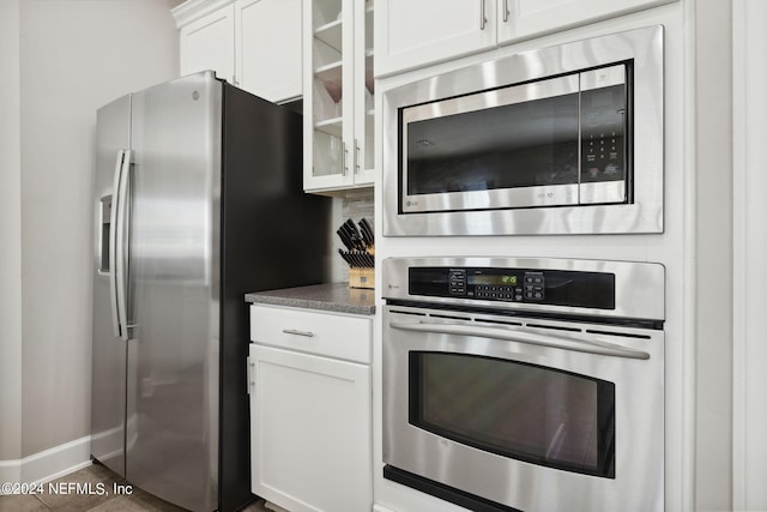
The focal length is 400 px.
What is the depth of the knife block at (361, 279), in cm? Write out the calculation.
Edge pixels: (348, 278), (374, 278)
Actual span ≈ 12.6 cm
Apparent span = 374 - 348 = 26 px
Depth = focal length · actual span / apparent span = 400 · 12.6 / 26 = 193.8 cm
